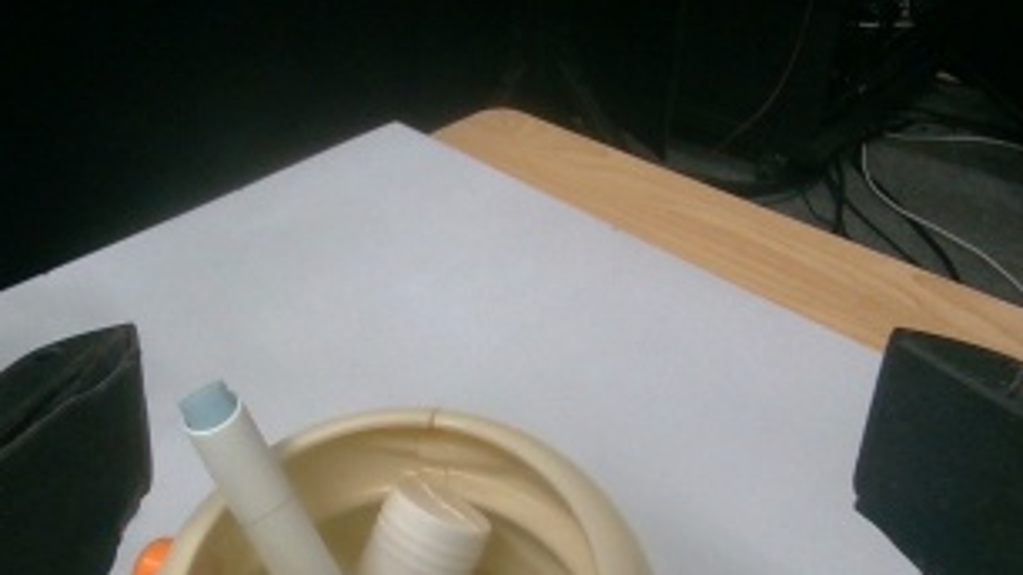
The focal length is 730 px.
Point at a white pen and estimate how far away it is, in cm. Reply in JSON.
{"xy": [242, 463], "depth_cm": 14.1}
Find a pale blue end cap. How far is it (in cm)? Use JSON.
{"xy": [208, 406], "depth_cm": 14.3}
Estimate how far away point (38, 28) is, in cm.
67.2
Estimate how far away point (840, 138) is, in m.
1.534
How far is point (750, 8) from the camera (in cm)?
125.1
